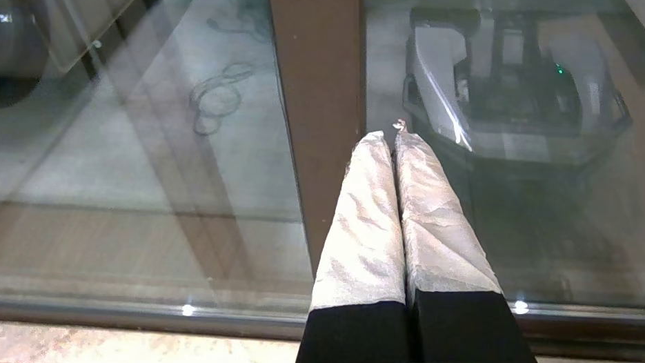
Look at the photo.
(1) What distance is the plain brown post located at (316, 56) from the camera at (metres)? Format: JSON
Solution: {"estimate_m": 0.357}
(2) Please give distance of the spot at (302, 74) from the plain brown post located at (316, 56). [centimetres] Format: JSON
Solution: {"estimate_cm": 2.1}
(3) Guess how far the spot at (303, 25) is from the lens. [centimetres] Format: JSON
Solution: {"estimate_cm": 33.7}
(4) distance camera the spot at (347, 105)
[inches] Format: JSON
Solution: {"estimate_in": 15.6}
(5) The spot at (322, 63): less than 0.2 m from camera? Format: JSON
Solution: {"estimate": false}
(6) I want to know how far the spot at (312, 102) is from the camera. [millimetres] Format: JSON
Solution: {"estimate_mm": 393}
